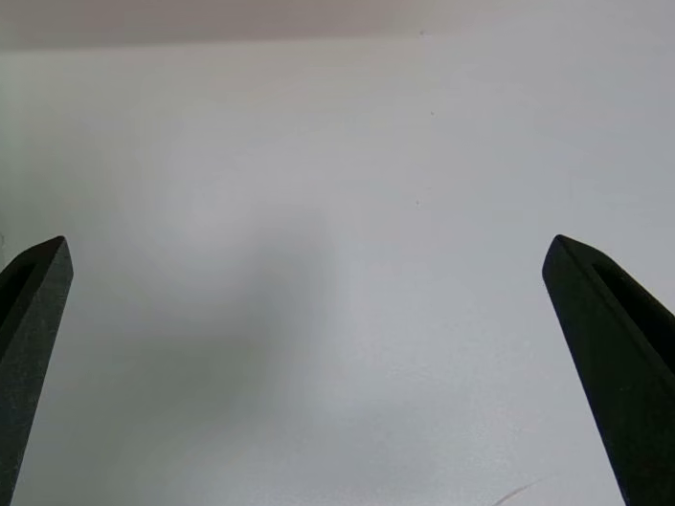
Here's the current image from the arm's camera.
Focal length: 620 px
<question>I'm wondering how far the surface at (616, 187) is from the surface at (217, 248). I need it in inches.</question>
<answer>Roughly 7.1 inches</answer>
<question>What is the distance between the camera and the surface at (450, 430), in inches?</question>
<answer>Roughly 10.0 inches</answer>
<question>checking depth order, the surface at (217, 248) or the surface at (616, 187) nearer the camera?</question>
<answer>The surface at (217, 248)</answer>
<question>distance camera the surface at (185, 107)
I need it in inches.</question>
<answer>Roughly 10.7 inches</answer>
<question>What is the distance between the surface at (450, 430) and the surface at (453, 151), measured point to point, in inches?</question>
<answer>Roughly 4.8 inches</answer>
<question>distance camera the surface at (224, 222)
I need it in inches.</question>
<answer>Roughly 10.3 inches</answer>
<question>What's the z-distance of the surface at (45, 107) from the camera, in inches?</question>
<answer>Roughly 10.3 inches</answer>
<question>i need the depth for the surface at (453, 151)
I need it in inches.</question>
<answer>Roughly 11.4 inches</answer>
